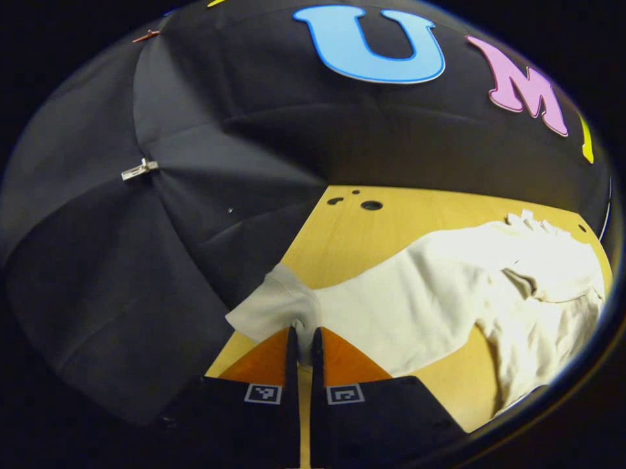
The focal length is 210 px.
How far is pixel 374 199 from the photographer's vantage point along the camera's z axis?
53.2cm

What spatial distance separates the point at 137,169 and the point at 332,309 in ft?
1.78

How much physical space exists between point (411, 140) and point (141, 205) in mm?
684

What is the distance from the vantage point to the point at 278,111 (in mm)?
426

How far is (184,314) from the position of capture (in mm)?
454

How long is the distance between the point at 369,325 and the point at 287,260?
0.721ft

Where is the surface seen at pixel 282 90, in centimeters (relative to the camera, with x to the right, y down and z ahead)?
(-6.7, -38.8, 37.8)

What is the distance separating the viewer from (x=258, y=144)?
0.50 metres

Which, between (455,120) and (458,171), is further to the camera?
(458,171)

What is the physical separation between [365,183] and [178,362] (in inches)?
31.25

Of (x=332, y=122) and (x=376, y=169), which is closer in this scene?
(x=332, y=122)

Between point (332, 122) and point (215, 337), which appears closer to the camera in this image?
point (332, 122)

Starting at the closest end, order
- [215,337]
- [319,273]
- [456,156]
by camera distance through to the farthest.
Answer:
[319,273] → [456,156] → [215,337]

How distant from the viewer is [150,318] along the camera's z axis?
0.36 m

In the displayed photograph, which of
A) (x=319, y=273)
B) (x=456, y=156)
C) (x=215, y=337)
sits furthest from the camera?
(x=215, y=337)

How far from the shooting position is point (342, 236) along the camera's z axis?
416 mm

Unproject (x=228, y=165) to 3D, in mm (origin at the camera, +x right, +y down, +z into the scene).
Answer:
(-225, -214, 502)

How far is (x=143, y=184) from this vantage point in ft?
1.24

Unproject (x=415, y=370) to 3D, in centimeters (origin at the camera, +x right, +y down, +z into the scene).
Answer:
(9.6, 14.1, 13.5)

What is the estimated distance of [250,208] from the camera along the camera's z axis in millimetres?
577

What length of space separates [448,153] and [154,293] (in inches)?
33.12

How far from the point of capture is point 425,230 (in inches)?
15.23

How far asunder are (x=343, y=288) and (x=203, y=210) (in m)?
0.46
